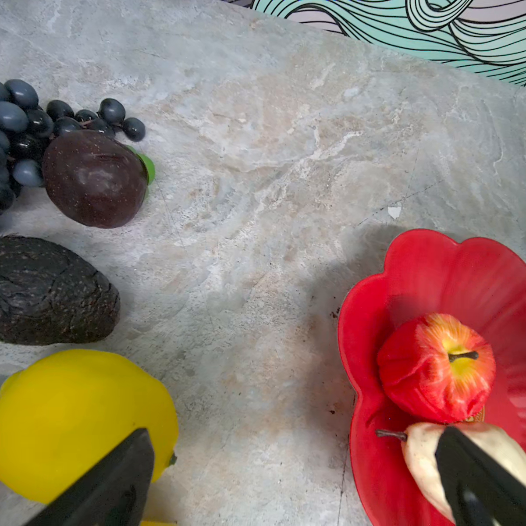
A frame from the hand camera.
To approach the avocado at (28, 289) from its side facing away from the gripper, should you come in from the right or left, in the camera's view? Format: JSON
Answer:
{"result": "left"}
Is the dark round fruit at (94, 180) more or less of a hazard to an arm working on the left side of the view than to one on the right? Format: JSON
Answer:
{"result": "more"}
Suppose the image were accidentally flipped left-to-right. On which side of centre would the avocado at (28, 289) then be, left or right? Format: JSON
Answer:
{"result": "right"}
